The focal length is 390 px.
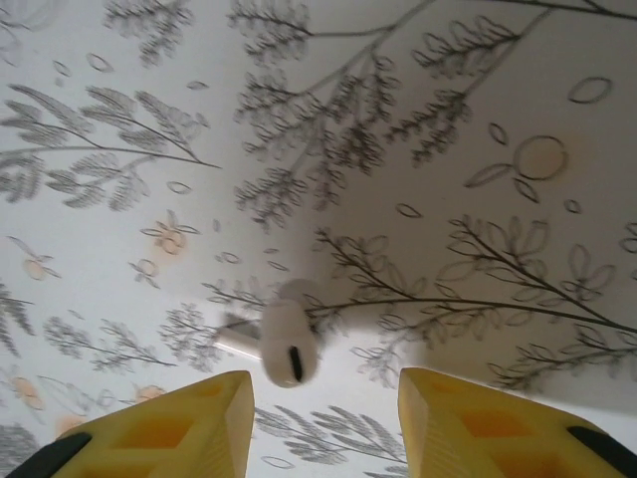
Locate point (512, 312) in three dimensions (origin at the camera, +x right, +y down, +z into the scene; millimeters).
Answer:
(44, 17, 88)

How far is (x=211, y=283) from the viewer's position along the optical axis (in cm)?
11.3

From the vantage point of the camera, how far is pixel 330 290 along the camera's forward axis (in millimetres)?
101

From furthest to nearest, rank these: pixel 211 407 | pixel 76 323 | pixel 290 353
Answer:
pixel 76 323, pixel 290 353, pixel 211 407

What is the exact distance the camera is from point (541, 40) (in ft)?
0.227

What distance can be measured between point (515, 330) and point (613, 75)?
0.180ft

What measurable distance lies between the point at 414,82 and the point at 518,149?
0.081ft

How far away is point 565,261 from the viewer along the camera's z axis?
0.265 ft

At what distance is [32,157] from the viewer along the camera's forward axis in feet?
0.389

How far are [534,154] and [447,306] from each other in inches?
1.52

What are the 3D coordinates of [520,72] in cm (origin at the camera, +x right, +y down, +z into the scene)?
(3.7, -3.1, 7.2)

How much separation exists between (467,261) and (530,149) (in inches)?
1.05

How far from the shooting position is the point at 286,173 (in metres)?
0.094

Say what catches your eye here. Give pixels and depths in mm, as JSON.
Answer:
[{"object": "loose earbud", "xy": [286, 344], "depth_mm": 101}, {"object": "bench", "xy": [497, 120], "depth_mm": 76}]

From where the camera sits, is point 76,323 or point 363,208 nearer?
point 363,208

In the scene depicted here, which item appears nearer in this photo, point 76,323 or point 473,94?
point 473,94

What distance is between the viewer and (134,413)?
0.070m

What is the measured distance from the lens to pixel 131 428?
66mm
